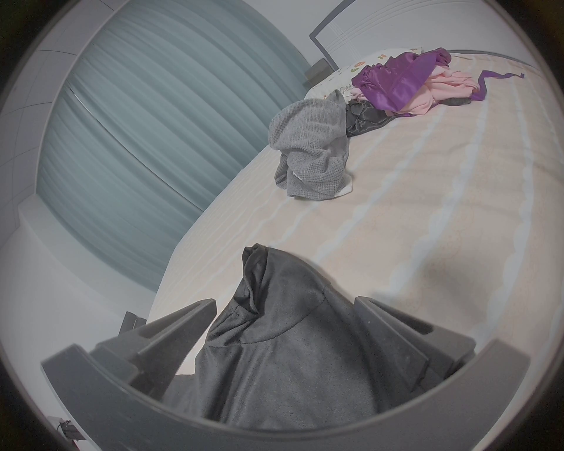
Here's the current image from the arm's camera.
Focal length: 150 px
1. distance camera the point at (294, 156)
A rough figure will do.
22 cm.
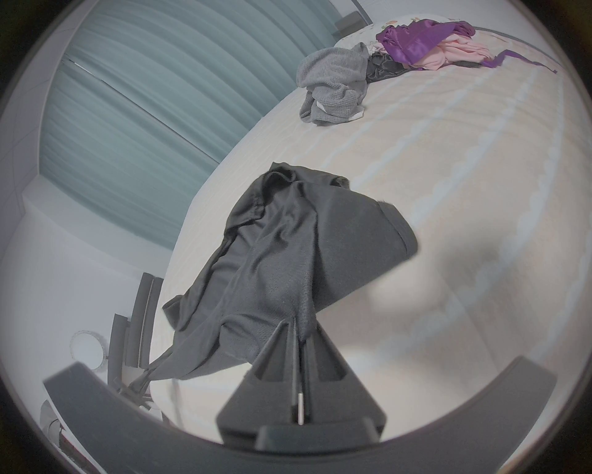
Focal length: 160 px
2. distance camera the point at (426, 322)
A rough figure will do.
8 cm.
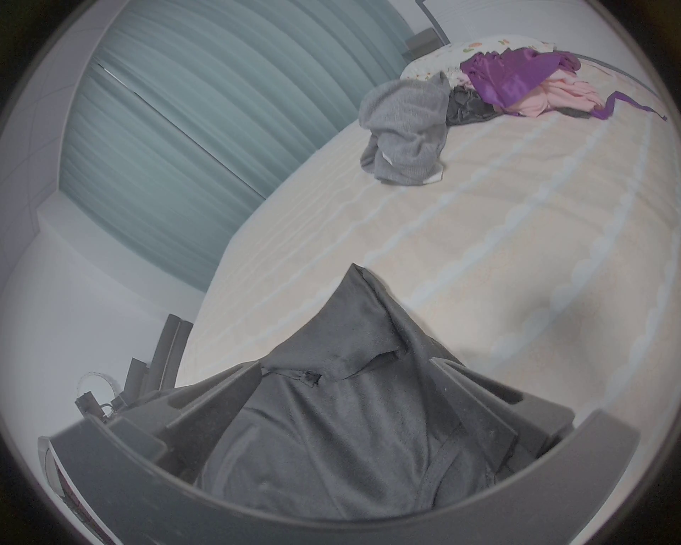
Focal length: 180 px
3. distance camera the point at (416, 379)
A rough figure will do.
12 cm.
